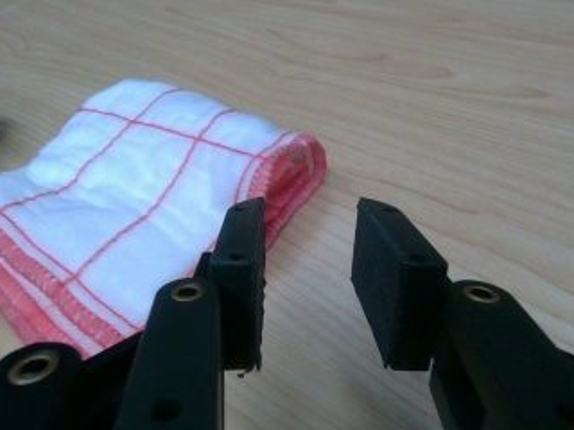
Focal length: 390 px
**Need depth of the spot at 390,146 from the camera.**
It's roughly 0.198 metres from the lens.

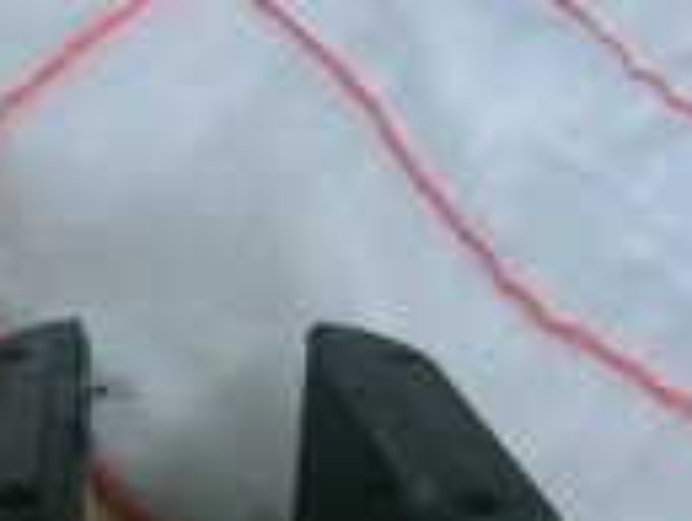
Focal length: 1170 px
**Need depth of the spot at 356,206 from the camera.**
It's roughly 0.136 metres from the lens.

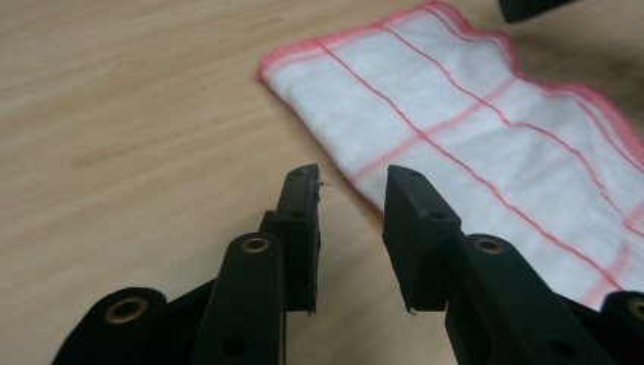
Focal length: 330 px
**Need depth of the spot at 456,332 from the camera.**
It's roughly 0.070 metres from the lens.

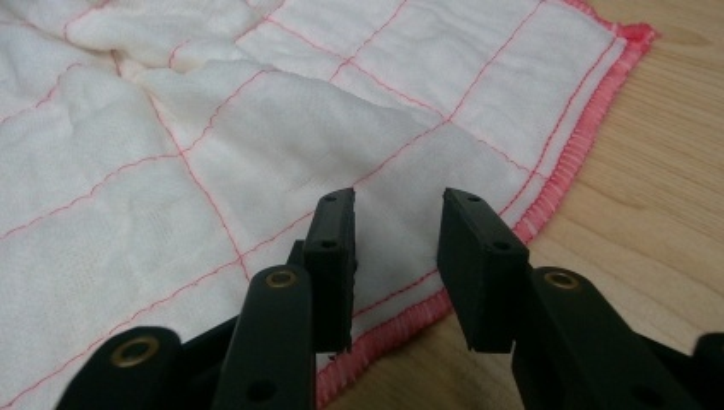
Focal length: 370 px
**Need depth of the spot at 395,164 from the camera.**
It's roughly 0.103 metres from the lens.

